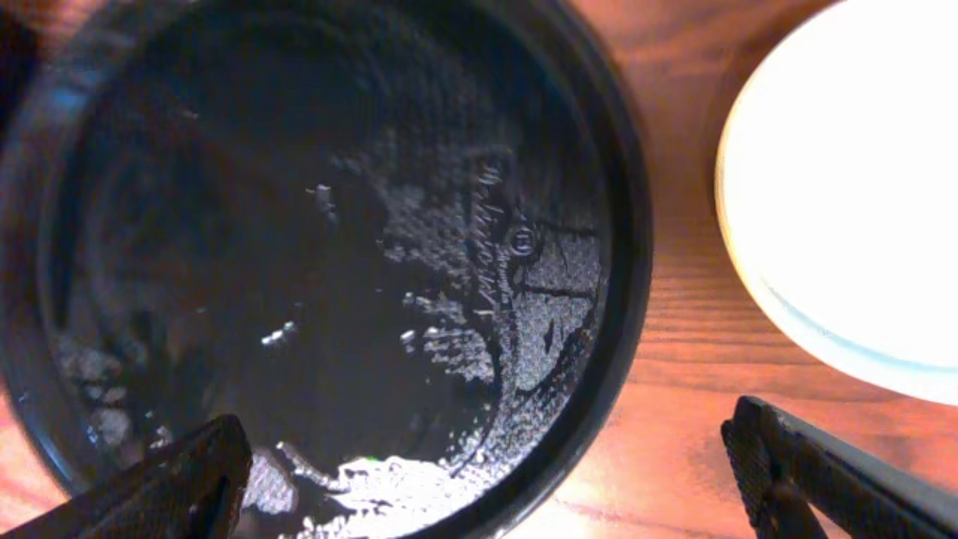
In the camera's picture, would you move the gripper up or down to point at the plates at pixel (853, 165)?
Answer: Move the hand up.
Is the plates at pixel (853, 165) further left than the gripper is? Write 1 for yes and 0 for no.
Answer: 0
